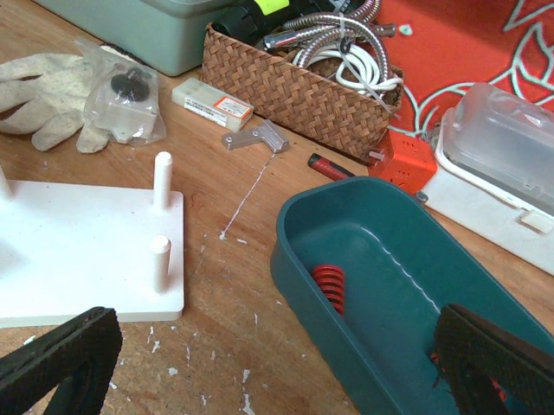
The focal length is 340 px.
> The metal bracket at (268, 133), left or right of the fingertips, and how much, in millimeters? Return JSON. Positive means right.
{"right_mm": -14}
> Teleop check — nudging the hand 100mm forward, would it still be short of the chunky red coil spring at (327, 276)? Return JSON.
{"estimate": true}
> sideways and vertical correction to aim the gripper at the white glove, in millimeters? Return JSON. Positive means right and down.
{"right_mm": -247, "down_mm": -15}
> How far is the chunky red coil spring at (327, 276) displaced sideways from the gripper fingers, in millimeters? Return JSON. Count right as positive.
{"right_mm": 42}
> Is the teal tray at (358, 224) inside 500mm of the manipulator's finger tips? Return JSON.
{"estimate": true}
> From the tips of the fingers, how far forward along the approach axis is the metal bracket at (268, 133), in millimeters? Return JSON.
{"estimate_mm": 352}
